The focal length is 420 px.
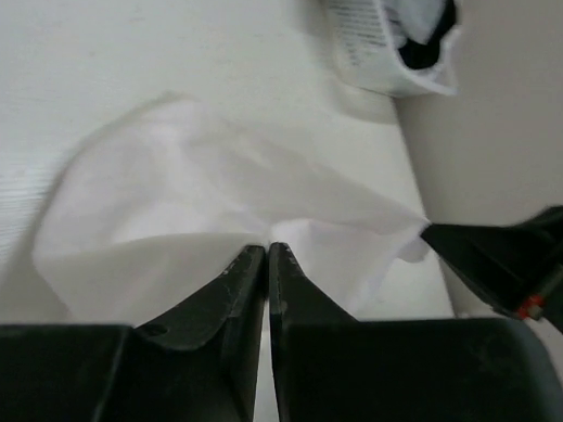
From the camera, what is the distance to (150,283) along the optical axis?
33.2 cm

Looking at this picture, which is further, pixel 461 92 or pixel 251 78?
pixel 461 92

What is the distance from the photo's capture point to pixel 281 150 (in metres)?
0.510

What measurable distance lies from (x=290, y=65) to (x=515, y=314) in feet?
1.340

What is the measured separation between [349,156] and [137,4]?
13.60 inches

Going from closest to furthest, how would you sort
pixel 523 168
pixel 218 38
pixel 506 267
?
1. pixel 506 267
2. pixel 218 38
3. pixel 523 168

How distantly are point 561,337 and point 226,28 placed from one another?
0.695 meters

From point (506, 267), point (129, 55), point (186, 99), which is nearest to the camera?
point (506, 267)

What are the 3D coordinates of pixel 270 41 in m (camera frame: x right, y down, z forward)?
(-0.014, -0.222, 0.550)

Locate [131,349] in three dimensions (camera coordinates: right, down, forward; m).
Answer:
(-0.012, 0.011, 0.033)

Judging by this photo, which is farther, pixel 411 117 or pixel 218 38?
pixel 411 117

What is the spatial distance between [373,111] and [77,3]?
48.8 centimetres

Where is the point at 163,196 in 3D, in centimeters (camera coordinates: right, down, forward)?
(-10.5, -1.3, 37.4)

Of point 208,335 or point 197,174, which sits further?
point 197,174

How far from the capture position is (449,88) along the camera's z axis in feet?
2.421

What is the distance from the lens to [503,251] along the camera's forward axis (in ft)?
1.074

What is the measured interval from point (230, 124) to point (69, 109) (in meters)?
0.170

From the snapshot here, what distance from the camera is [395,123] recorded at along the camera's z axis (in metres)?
0.765

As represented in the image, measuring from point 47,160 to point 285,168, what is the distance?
0.860ft

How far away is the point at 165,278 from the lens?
0.341 m

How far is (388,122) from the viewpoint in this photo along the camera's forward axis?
747mm

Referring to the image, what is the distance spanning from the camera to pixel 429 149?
0.795 m

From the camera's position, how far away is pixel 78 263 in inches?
11.97
